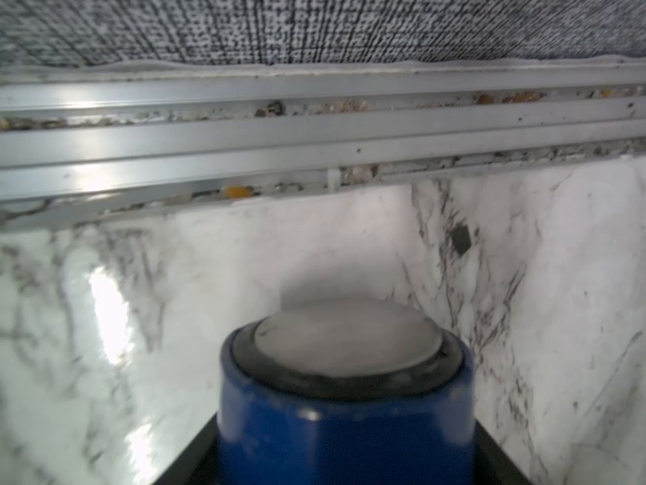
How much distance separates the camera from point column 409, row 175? 5 inches
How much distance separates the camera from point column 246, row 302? 4 inches
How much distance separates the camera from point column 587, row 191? 5 inches
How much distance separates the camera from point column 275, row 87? 5 inches
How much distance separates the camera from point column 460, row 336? 5 inches
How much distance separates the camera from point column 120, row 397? 4 inches
